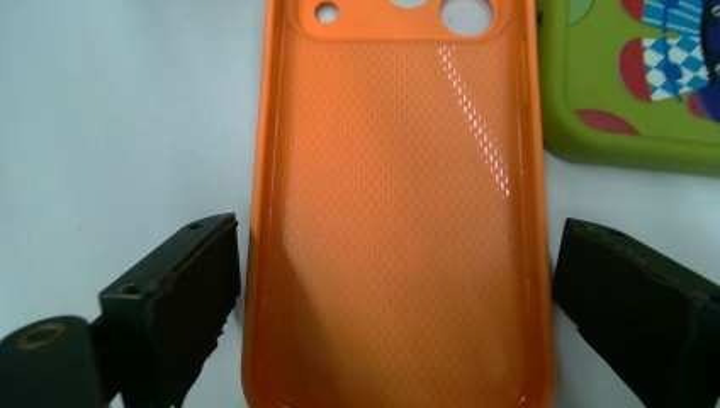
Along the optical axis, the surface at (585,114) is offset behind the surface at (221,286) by 0.021 metres.
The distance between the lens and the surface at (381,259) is 0.090 metres.
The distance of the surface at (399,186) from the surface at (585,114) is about 0.054 metres.
